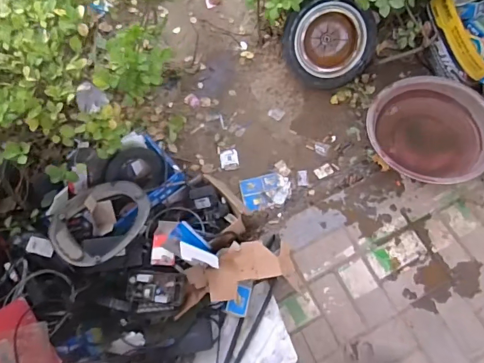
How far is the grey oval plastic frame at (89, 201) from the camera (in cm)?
114.6
